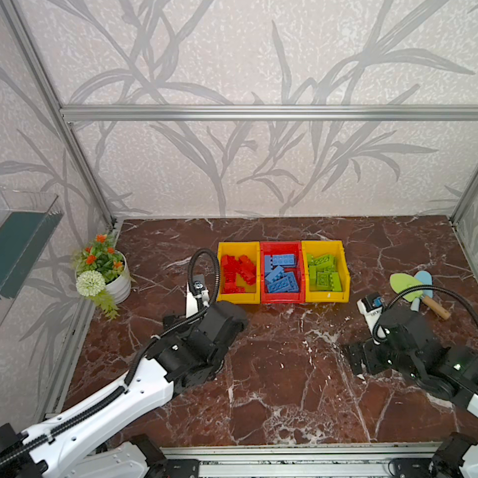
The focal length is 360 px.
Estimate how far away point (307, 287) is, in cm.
98.5
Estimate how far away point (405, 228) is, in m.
1.208
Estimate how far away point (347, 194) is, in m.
1.204
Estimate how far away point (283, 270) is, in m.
1.058
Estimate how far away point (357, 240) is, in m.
1.178
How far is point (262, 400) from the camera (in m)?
0.856
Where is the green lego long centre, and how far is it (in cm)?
(319, 279), 104.4 cm
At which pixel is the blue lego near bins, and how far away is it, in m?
(277, 259), 1.078 m
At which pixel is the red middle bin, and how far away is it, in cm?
(269, 248), 111.2 cm
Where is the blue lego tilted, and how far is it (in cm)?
(279, 280), 103.6 cm
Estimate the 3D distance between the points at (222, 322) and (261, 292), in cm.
40.3
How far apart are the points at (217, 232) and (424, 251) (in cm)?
66.6
